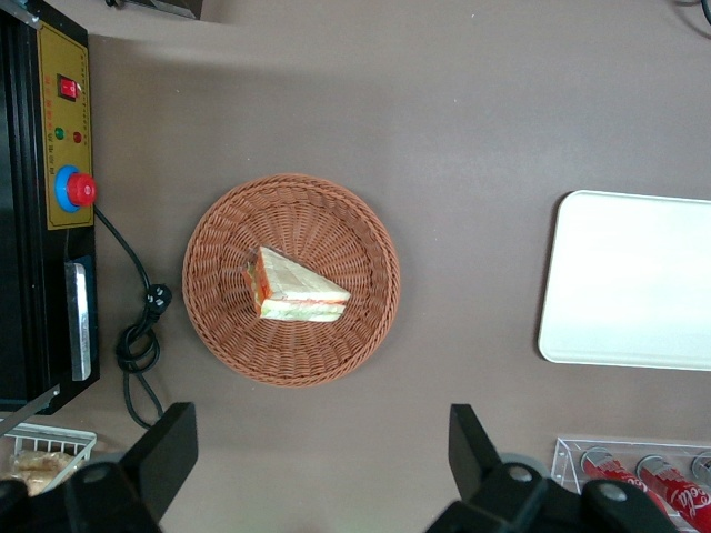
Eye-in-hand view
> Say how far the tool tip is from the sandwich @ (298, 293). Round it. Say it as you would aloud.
Thirty-seven centimetres
